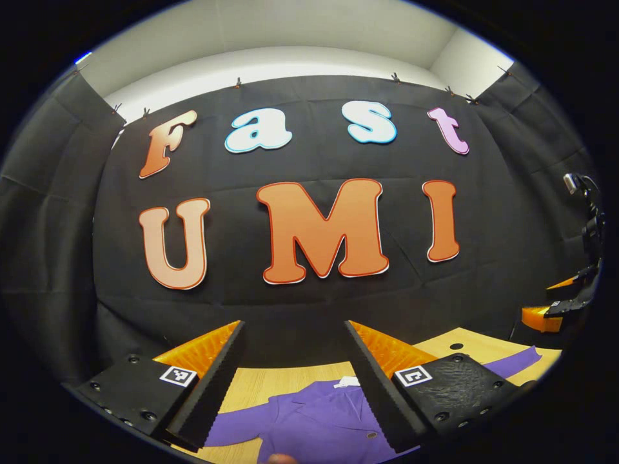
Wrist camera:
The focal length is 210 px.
From the surface at (171, 125), how far is the surface at (251, 105)? Spell it out. -> three hundred eighty-seven millimetres
How much distance separates the camera from the surface at (225, 167)? Spell it out. -> six hundred twenty-three millimetres
The surface at (171, 125) closer than 300 millimetres to the lens? -> no
What's the camera's distance to the surface at (378, 125)? Spell it out. -> six hundred fifty-eight millimetres
Tell me the distance from the camera to the surface at (251, 105). Spell it out. -> six hundred sixty-four millimetres
Length of the straight line joining the surface at (378, 125) and the surface at (333, 82)? Spell it out. -> three hundred twenty-two millimetres
From where this photo was taken, how far away is the surface at (333, 82)? Spell it out. -> six hundred seventy-three millimetres
what depth is the surface at (338, 297) at
Spell it out. -> six hundred nine millimetres
